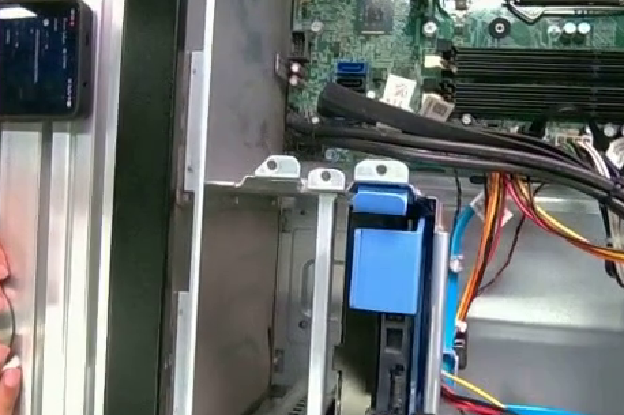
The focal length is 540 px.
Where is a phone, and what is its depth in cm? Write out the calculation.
Location: (12, 59)
Edge pixels: (12, 0), (12, 119)
Apparent span = 119 - 0 = 119 px
Real span ≈ 7.8 cm
Distance from the camera = focal length * real span / apparent span = 540 * 7.8 / 119 = 35.4 cm
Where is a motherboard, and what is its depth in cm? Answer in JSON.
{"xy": [552, 11], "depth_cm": 29.6}
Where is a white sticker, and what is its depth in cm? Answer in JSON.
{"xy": [398, 95], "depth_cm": 24.1}
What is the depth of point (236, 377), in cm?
26.4
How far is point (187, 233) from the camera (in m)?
0.172
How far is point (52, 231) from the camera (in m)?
0.365
